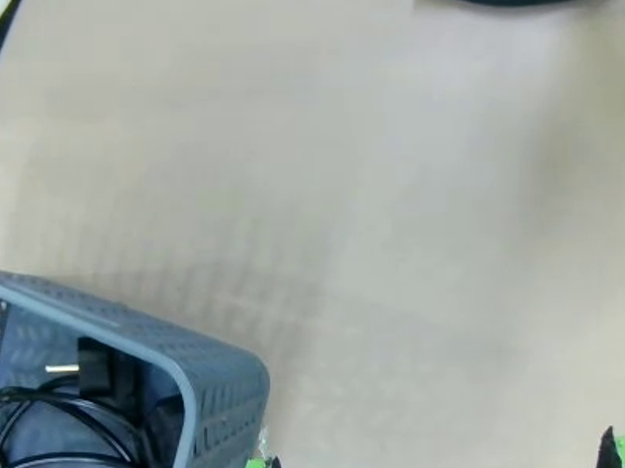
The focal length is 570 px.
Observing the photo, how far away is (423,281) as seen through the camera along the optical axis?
312 millimetres

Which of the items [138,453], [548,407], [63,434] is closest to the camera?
[548,407]

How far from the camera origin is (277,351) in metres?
0.32

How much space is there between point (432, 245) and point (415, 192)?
0.03 meters

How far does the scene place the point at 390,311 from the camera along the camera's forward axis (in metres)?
0.31

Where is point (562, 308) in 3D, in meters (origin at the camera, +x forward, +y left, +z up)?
(0.294, -0.139, -0.039)

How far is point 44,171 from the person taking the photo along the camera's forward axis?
377 mm

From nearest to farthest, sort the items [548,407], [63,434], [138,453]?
[548,407] → [138,453] → [63,434]

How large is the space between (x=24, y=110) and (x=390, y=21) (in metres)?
0.27

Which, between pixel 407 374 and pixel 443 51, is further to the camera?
pixel 443 51

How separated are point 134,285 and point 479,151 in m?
0.23

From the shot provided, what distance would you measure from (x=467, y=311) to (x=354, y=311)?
0.06 metres

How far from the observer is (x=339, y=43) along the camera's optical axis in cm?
34.1

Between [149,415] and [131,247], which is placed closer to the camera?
[149,415]

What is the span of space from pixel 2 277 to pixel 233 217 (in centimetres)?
13.9

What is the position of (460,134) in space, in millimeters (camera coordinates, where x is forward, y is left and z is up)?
(319, -85, 59)

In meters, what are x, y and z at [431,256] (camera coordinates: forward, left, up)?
(0.313, -0.066, -0.012)

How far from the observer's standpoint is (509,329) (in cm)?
29.8

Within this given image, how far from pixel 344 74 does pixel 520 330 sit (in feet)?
0.60

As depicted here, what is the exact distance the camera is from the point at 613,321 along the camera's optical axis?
0.939 ft

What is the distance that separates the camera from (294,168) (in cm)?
33.6

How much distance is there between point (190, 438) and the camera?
7.73 inches
